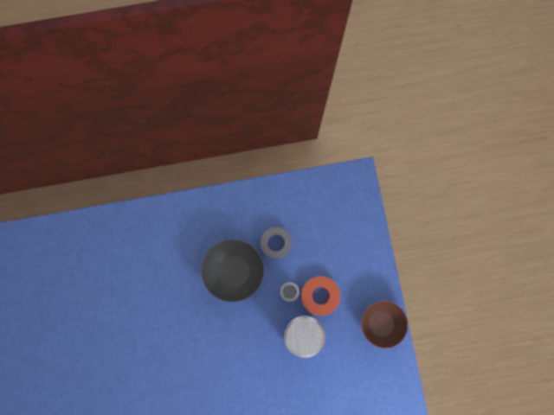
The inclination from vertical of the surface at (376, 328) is 89 deg.
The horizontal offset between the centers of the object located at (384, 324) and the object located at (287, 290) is 175mm.
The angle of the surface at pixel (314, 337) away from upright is 90 deg.
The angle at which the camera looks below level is 81 deg.
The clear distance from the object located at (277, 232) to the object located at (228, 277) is 15mm.
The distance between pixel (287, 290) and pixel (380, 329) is 181mm.
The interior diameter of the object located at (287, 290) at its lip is 25mm.
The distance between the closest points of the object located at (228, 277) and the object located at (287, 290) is 39mm.
